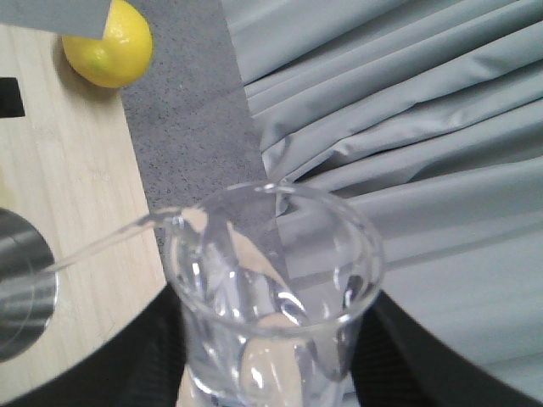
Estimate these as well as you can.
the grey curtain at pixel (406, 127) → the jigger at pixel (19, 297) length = 537mm.
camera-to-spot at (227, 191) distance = 113mm.
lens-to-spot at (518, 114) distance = 542mm.
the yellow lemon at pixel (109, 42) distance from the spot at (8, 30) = 66mm.
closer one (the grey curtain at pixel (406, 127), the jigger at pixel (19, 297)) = The jigger.
